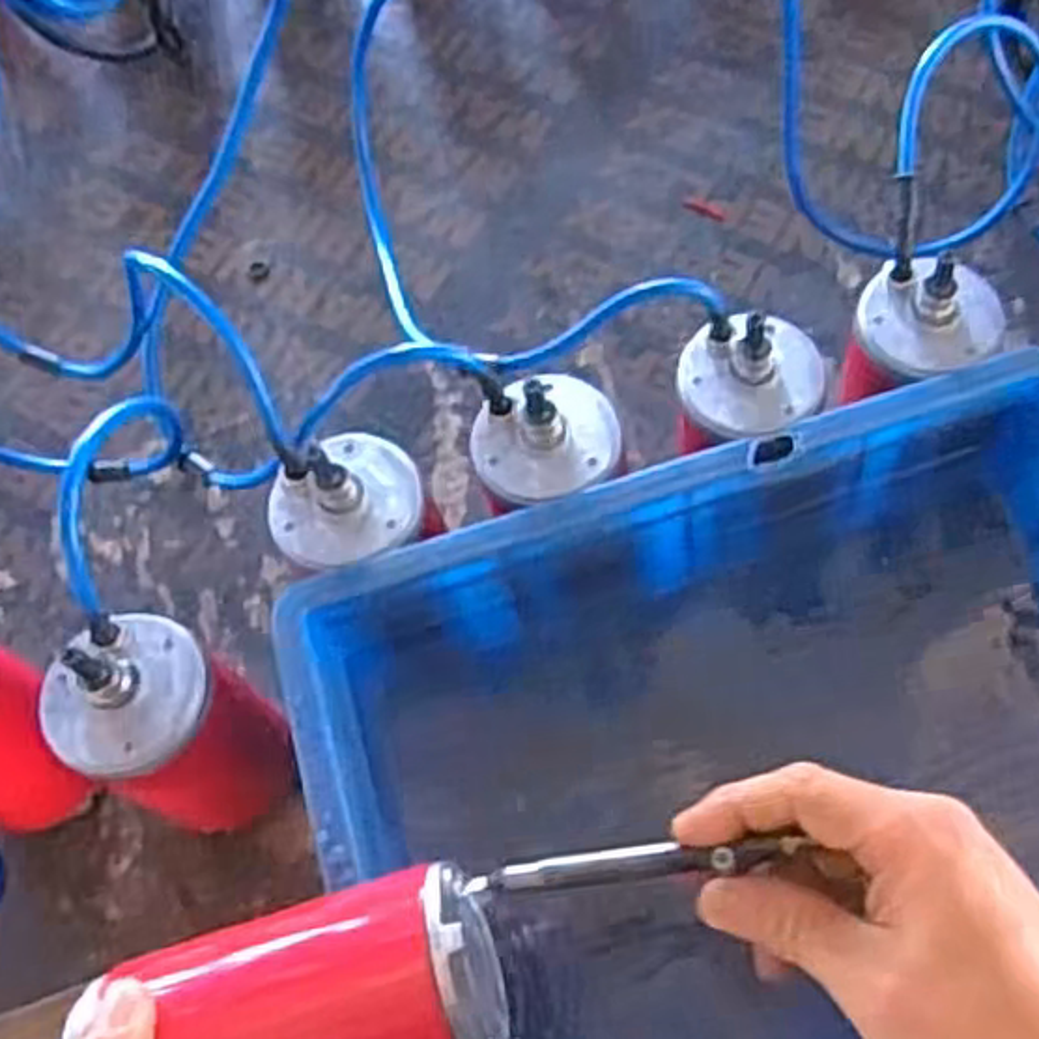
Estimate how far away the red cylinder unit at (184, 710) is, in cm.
58.4
